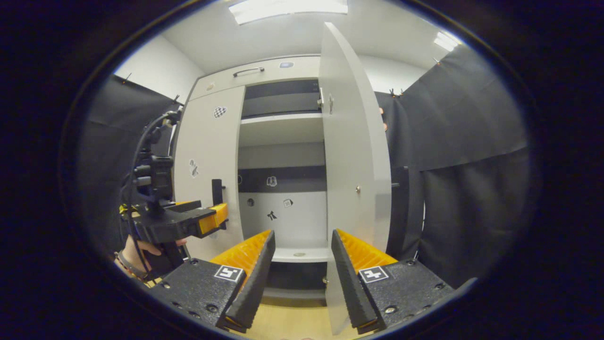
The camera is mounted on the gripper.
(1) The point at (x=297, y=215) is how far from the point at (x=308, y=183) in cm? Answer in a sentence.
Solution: The estimated distance from the point at (x=297, y=215) to the point at (x=308, y=183) is 17.5 centimeters.
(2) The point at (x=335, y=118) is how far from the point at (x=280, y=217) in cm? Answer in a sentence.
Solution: The estimated distance from the point at (x=335, y=118) to the point at (x=280, y=217) is 58.0 centimeters.
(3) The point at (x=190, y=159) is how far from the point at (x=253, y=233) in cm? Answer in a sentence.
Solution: The estimated distance from the point at (x=190, y=159) to the point at (x=253, y=233) is 49.4 centimeters.
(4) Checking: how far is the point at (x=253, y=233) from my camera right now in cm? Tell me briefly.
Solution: The depth at the point at (x=253, y=233) is 66.9 centimeters.
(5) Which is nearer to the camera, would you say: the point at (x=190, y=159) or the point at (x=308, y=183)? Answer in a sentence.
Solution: Of the point at (x=190, y=159) and the point at (x=308, y=183), the one in front from the camera's view is the point at (x=190, y=159).
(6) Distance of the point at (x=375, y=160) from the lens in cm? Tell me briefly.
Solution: The depth at the point at (x=375, y=160) is 9.9 centimeters.
